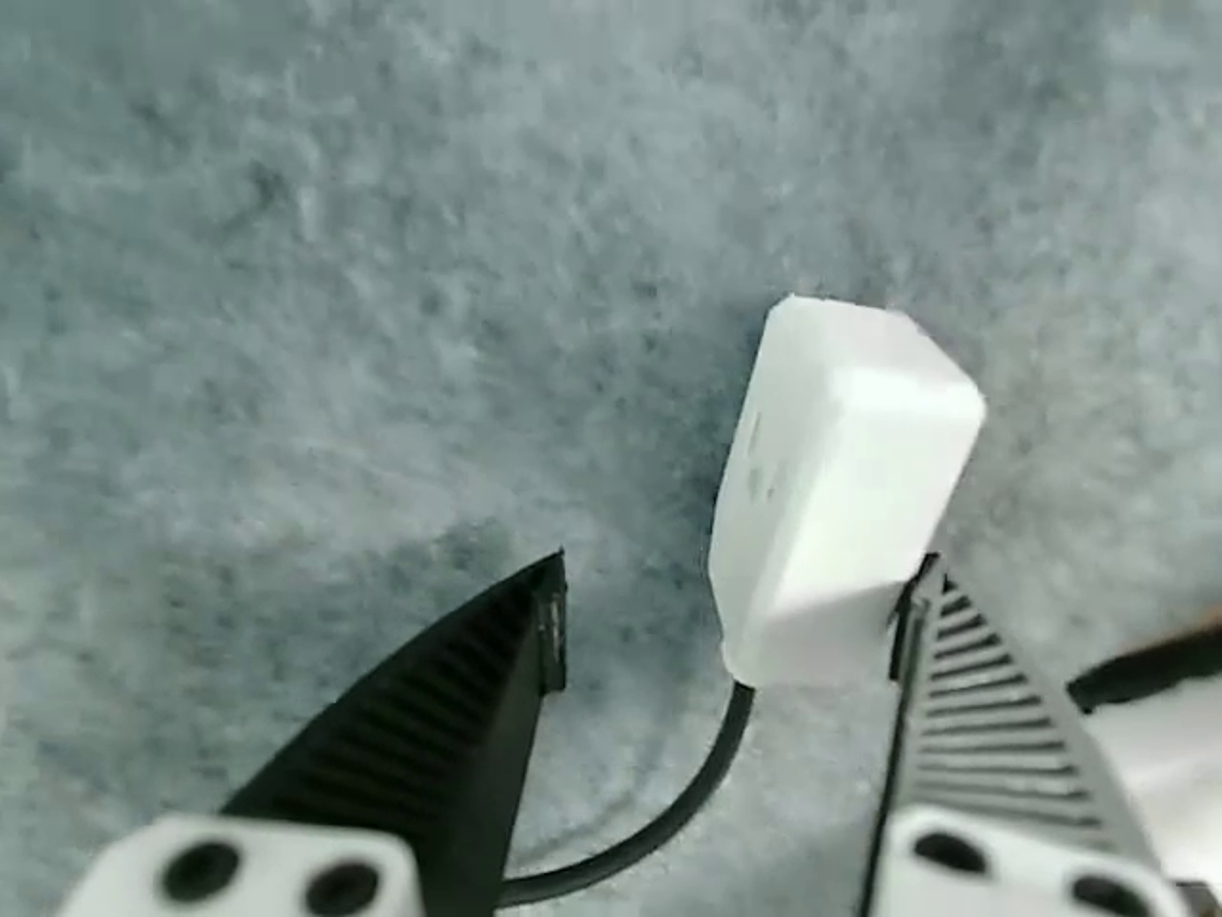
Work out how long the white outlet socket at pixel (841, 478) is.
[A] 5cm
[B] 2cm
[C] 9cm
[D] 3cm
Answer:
A
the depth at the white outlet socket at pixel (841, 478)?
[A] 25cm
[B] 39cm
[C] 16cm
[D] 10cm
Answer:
D
